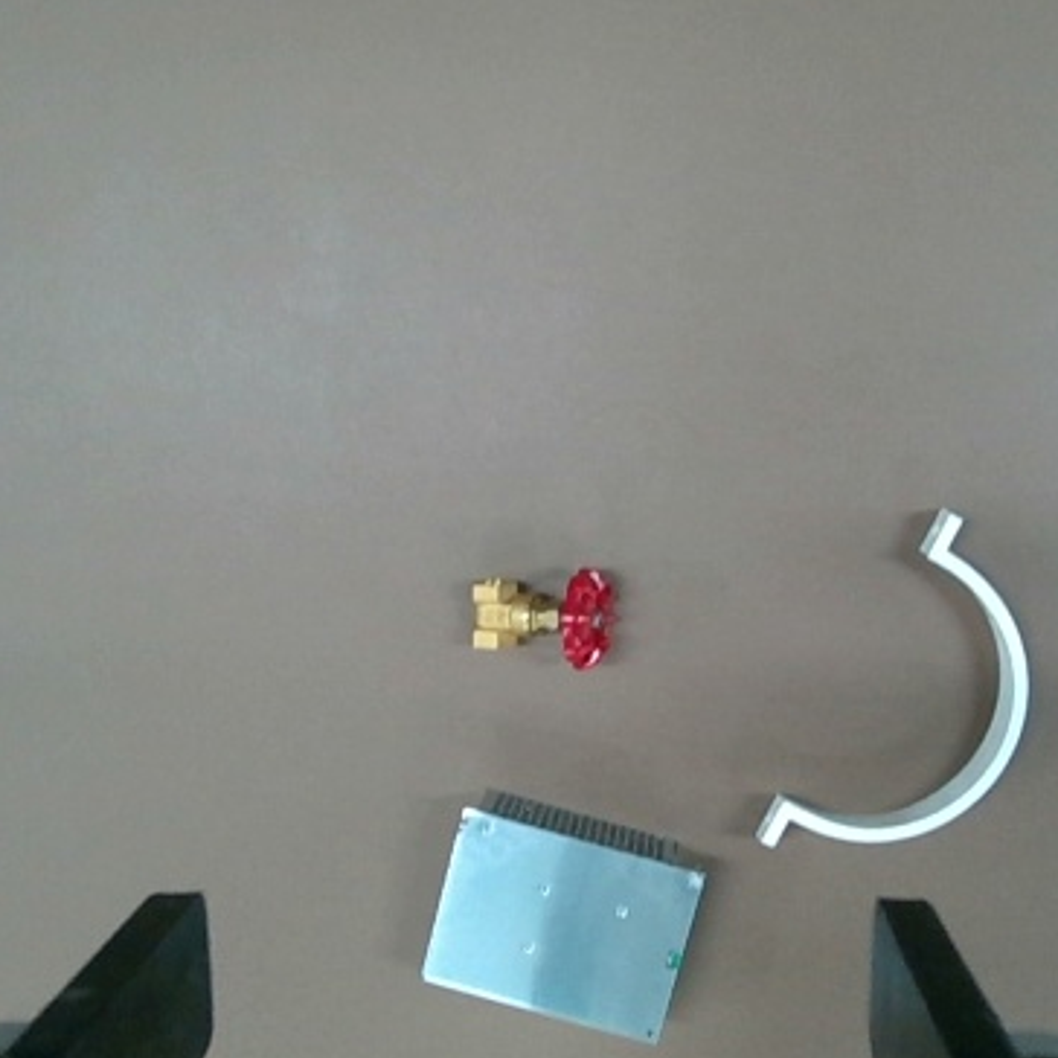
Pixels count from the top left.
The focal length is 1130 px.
Operator: For someone behind the camera facing the same way, is the white curved clip on their right-hand side?
A) no
B) yes
Robot: B
Operator: If this photo were flipped horizontally, which side would the white curved clip be on, right or left?
A) left
B) right
Robot: A
